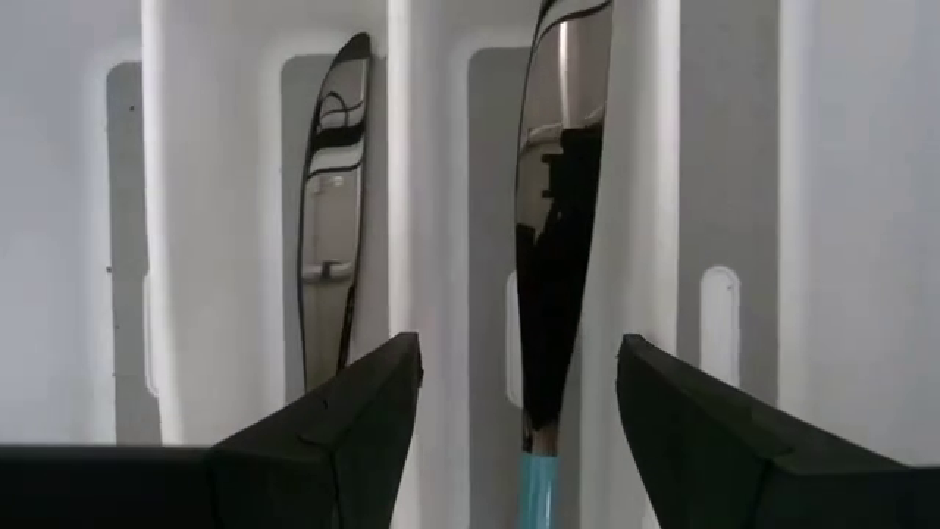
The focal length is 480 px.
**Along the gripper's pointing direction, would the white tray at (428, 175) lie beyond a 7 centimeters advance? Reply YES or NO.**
NO

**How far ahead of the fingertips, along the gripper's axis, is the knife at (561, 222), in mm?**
It's 18 millimeters.

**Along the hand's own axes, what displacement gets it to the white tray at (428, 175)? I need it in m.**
Shift 0.022 meters left, 0.033 meters up and 0.033 meters forward.

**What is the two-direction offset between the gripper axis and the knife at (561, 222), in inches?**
To center the knife at (561, 222) on the tool axis, the gripper moves 0.5 inches right and 1.0 inches up.

